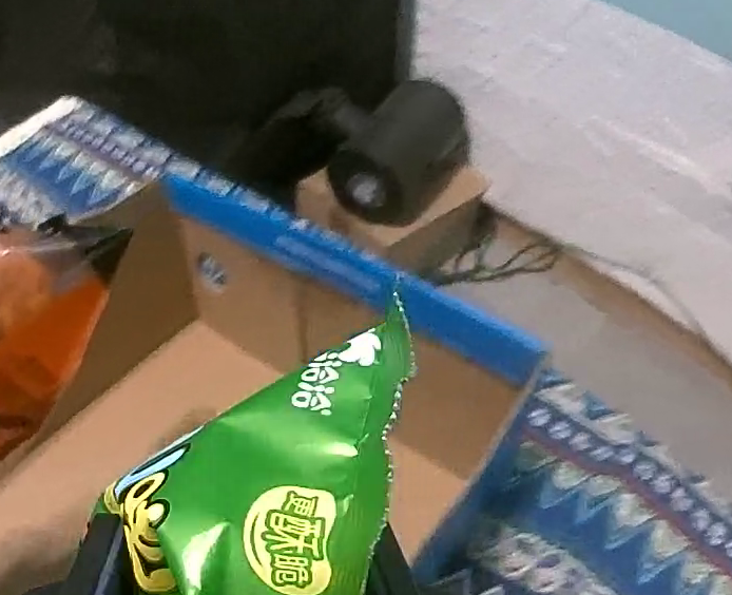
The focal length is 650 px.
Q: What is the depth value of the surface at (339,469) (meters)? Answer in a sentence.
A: The surface at (339,469) has a depth from the camera of 0.095 m.
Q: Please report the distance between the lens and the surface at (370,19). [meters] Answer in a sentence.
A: The distance from the camera to the surface at (370,19) is 0.826 m.
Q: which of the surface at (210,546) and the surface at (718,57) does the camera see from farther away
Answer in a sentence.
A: In terms of distance to the camera, between the surface at (210,546) and the surface at (718,57) the larger belongs to the surface at (718,57).
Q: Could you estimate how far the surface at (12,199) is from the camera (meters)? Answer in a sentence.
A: In camera coordinates, the surface at (12,199) has a depth of 0.469 m.
